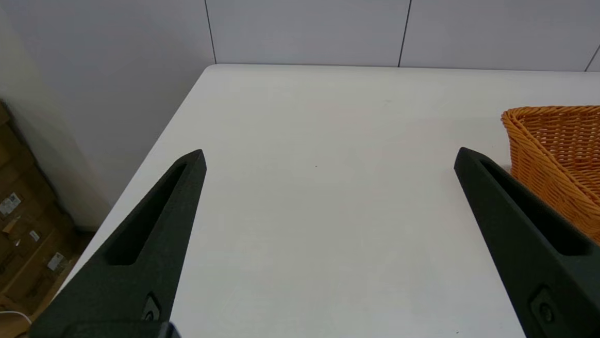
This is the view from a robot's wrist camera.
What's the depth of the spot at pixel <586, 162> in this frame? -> approximately 439 mm
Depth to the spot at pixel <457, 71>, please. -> approximately 715 mm
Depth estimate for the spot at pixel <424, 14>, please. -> approximately 653 mm
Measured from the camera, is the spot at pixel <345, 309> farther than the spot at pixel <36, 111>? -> no
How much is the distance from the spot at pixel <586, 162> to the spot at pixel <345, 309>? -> approximately 401 mm
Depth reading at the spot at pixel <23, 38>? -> approximately 678 mm
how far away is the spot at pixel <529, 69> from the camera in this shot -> approximately 727 mm
